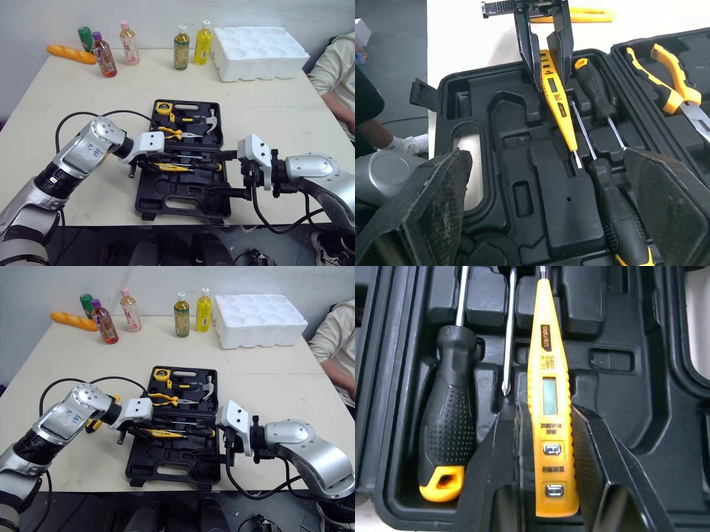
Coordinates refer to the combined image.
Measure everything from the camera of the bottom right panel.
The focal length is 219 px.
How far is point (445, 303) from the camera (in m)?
0.118
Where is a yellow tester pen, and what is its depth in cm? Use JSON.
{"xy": [549, 390], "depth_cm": 9.3}
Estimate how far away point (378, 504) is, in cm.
9.7
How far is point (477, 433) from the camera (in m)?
0.110
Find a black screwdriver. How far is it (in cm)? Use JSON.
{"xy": [446, 427], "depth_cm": 10.4}
